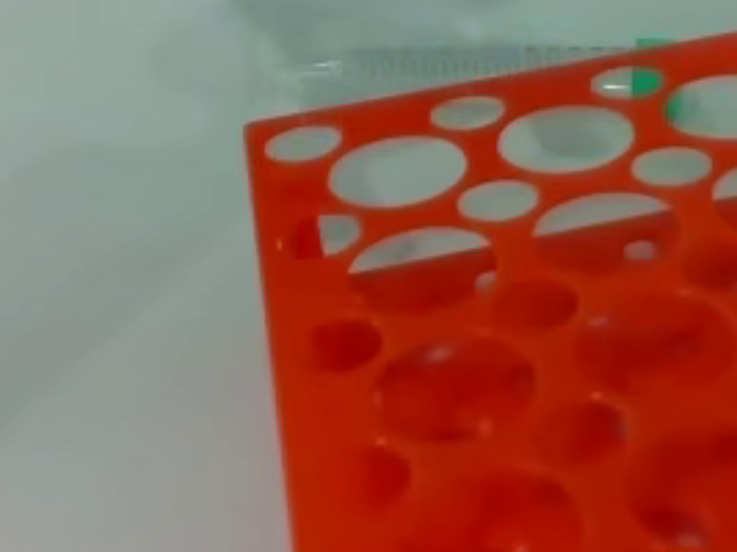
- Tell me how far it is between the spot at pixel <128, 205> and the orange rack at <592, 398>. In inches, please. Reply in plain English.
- The distance from the spot at pixel <128, 205> to the orange rack at <592, 398> is 8.2 in.
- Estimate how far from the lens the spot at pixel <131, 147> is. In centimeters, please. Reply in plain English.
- The spot at pixel <131, 147> is at a depth of 48.9 cm.
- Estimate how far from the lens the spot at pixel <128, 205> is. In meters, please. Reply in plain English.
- The range from the camera to the spot at pixel <128, 205> is 0.465 m.
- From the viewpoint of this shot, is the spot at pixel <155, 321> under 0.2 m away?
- No
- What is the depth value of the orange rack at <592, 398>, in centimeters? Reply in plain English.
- The distance between the lens and the orange rack at <592, 398> is 28.8 cm.
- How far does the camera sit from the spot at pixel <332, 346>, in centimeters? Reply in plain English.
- The spot at pixel <332, 346> sits 31.7 cm from the camera.
